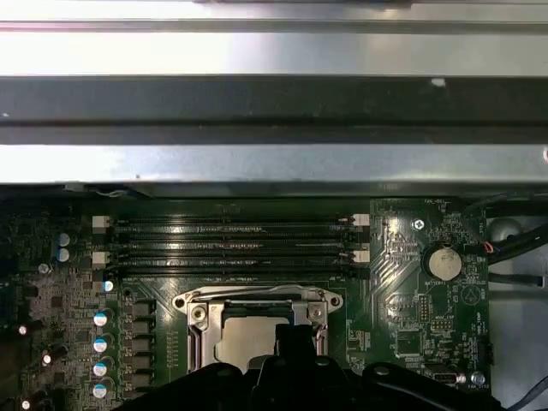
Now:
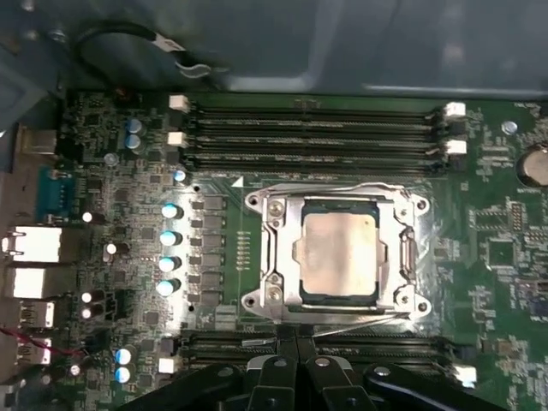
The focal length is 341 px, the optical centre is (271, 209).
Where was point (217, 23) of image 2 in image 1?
hidden
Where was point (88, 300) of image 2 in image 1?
[27, 407]
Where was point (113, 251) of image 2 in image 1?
[48, 361]
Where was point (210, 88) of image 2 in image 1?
[135, 197]
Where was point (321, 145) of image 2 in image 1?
[241, 249]
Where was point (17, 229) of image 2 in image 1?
out of view
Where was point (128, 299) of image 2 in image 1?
[68, 397]
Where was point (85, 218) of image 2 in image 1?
[21, 331]
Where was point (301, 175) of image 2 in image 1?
[223, 276]
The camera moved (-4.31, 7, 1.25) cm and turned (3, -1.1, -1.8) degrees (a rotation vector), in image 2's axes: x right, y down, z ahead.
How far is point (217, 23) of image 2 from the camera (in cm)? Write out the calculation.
Same point in image 1: hidden, so can't triangulate
Depth by eye ≈ 14.3 cm
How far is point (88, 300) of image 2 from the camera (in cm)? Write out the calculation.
Same point in image 1: (27, 407)
Lens distortion: small
Corrected for the turn = (27, 407) rotated by (-3, 1.1, 1.8) degrees = (23, 421)
Disparity in y = 421 − 300 = 121 px
Pixels from centre = 421 − 209 = 212 px
Depth = (focal length × move down − pixels from centre × move ahead) / disparity = (341 × 7 − 212 × 1.25) / 121 = (2387 − 265) / 121 = 2122 / 121 = 17.5 cm
